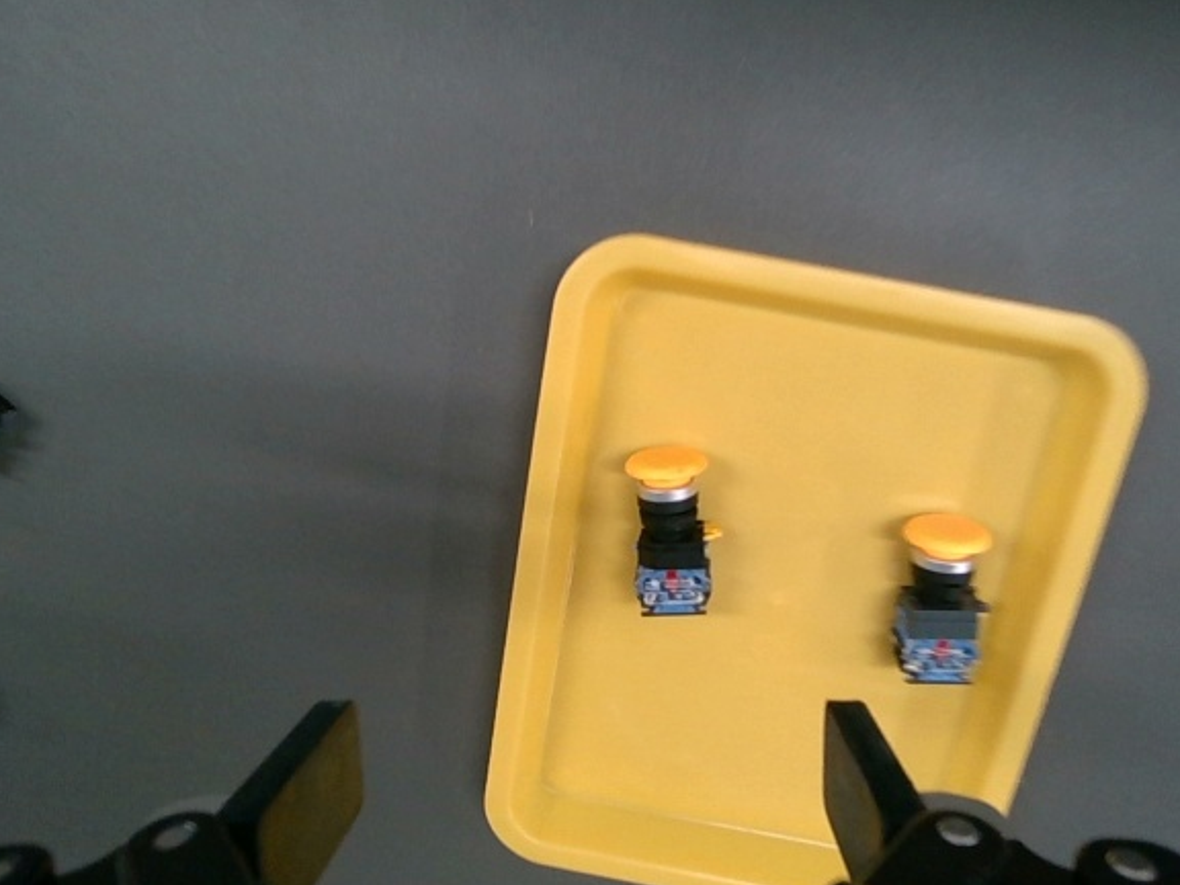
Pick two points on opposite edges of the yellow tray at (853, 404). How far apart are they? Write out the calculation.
Actual span ~ 26.9 cm
Opposite edges: (520, 537), (1066, 637)
Apparent span = sqrt((1066 - 520)**2 + (637 - 537)**2) = 555 px
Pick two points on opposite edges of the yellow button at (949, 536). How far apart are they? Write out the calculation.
Actual span ~ 3.9 cm
Opposite edges: (904, 536), (990, 536)
Apparent span = 990 - 904 = 86 px
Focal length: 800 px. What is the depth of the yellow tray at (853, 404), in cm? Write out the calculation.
Depth = focal length * actual span / apparent span = 800 * 26.9 / 555 = 38.8 cm
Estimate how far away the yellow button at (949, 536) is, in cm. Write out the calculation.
Depth = focal length * actual span / apparent span = 800 * 3.9 / 86 = 36.3 cm
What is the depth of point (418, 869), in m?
0.48
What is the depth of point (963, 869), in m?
0.10
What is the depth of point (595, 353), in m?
0.38
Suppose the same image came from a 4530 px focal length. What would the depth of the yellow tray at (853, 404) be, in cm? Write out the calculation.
Depth = focal length * actual span / apparent span = 4530 * 26.9 / 555 = 219.6 cm
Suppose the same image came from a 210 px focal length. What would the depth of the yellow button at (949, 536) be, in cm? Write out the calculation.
Depth = focal length * actual span / apparent span = 210 * 3.9 / 86 = 9.5 cm
